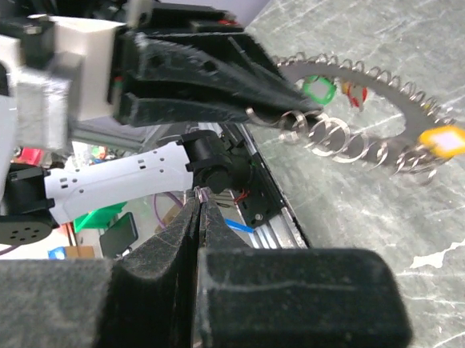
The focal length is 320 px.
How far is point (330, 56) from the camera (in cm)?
50.0
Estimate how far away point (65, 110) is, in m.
0.147
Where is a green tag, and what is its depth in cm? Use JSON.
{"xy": [317, 89], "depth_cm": 27.3}
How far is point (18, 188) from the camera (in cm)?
39.1
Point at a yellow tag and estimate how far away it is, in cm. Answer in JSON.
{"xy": [445, 140], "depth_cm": 19.0}
